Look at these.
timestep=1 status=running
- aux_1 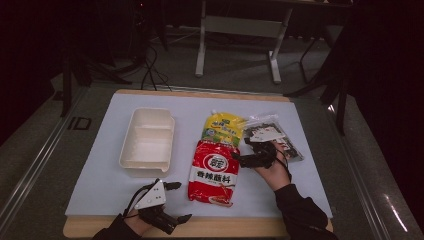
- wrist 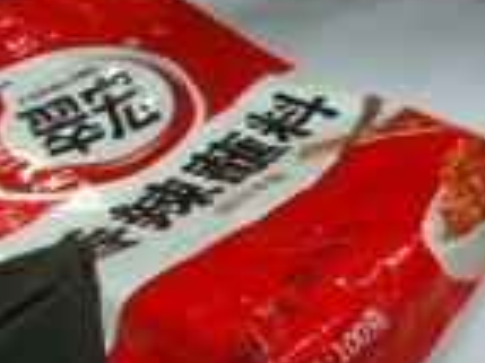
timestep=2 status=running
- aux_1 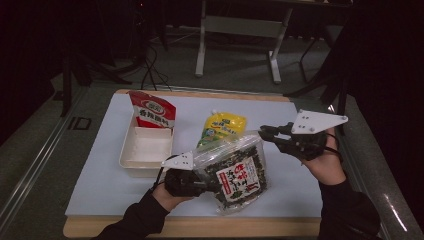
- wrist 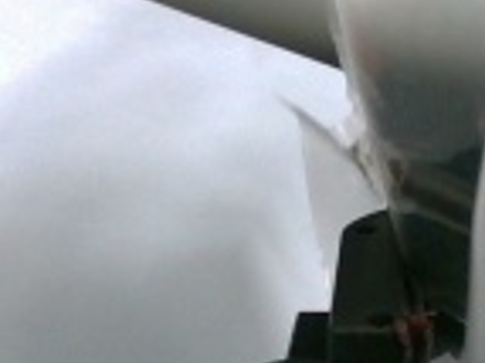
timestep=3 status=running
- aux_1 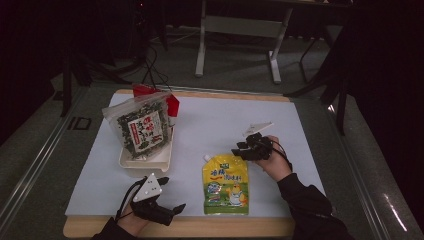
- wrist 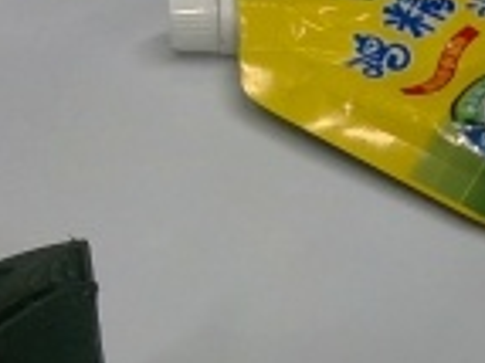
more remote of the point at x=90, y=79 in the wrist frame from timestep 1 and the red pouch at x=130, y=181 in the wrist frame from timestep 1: the point at x=90, y=79 in the wrist frame from timestep 1
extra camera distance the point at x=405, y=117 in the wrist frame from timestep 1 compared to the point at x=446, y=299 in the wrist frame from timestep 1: 5.4 centimetres
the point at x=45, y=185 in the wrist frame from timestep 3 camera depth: 21.4 centimetres
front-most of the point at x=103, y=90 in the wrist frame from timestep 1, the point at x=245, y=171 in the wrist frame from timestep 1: the point at x=245, y=171 in the wrist frame from timestep 1
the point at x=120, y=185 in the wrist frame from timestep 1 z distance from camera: 22.6 centimetres
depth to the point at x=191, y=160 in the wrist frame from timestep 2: 36.8 centimetres
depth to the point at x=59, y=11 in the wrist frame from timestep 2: 46.4 centimetres
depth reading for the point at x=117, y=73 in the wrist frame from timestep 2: 42.1 centimetres
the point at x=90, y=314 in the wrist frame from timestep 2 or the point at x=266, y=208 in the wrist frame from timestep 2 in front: the point at x=90, y=314 in the wrist frame from timestep 2
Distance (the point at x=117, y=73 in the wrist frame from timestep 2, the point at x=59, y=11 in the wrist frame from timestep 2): 6.9 centimetres
